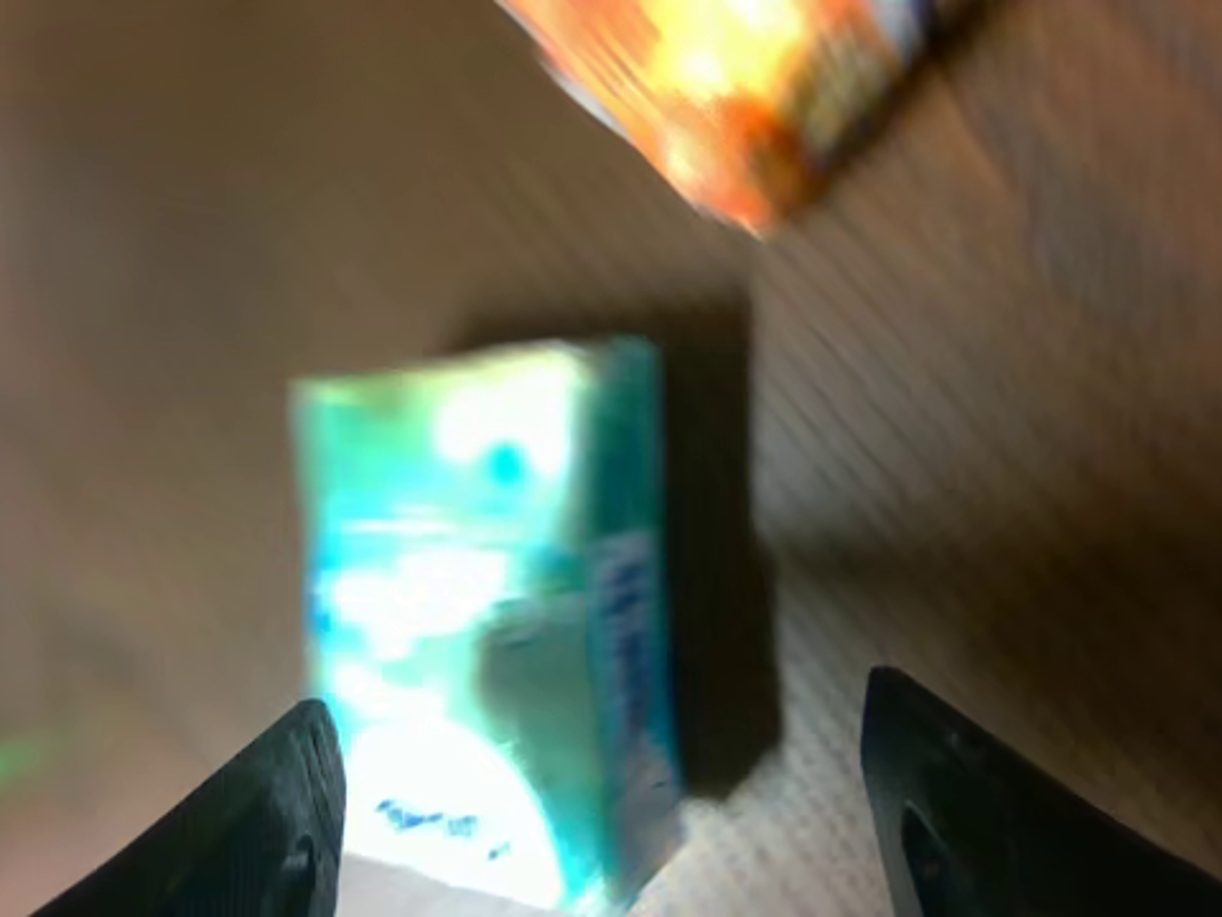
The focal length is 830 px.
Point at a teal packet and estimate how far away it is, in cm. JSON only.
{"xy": [474, 457], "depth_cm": 10.9}
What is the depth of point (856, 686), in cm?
11.6
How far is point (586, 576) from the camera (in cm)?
10.6
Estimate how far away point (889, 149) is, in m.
0.110
